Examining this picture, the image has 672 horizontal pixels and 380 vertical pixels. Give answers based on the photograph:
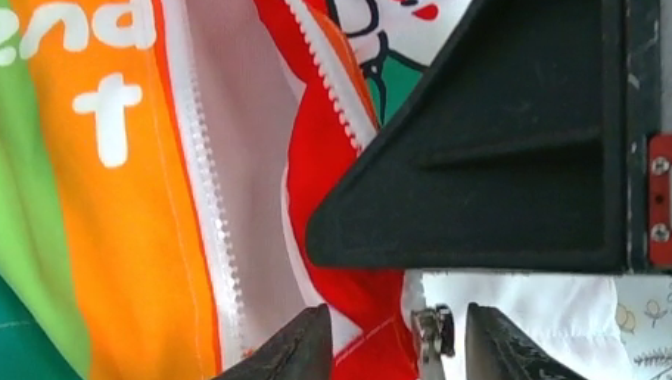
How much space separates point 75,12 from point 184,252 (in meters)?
0.088

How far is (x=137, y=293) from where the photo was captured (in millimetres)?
178

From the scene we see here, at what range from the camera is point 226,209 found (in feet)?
0.670

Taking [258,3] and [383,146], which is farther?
[258,3]

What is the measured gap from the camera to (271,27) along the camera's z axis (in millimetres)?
228

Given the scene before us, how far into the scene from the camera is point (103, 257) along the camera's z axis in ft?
0.592

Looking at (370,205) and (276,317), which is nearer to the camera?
(370,205)

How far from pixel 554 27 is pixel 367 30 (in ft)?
0.440

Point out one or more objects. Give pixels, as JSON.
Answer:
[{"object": "metal zipper slider", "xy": [431, 351]}]

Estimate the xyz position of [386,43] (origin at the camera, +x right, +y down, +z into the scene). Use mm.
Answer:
(20, -55, 244)

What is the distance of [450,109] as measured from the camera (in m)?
0.135

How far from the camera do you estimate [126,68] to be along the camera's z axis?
206mm

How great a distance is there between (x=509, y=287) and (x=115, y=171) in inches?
5.37

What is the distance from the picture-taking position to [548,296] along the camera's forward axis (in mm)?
228

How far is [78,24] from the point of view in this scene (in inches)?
8.38

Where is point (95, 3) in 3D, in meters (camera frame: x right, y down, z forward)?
(-0.077, -0.059, 0.219)

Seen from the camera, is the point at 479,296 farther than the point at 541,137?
Yes

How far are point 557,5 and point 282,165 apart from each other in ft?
0.389
